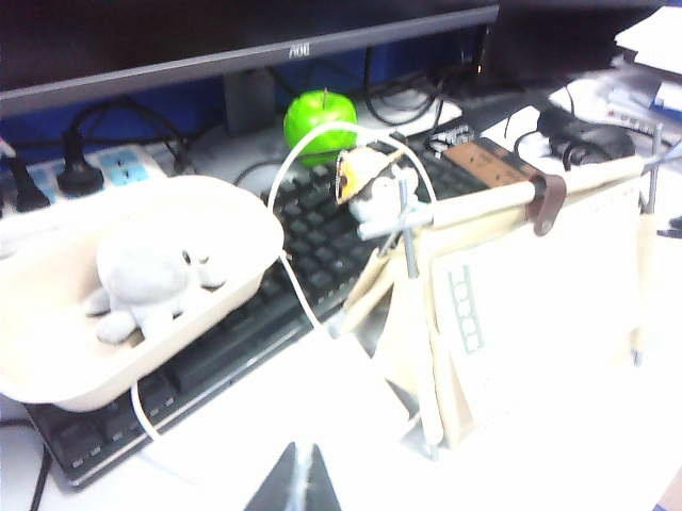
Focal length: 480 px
need to line the fingers up with the power strip at (x=96, y=170), which way, left or right?

left

distance left right from fingers to the lunch box at (x=64, y=368) (inches)?

left 7 inches

Please say if the octopus at (x=144, y=280) is on the left or right of the tool.

left

How far does the hand need to go straight ahead to be even with the power strip at (x=96, y=170) (inches)?

14 inches

how far forward must the claw go to be level with the octopus at (x=144, y=280)
Report lengths in inches.

7 inches

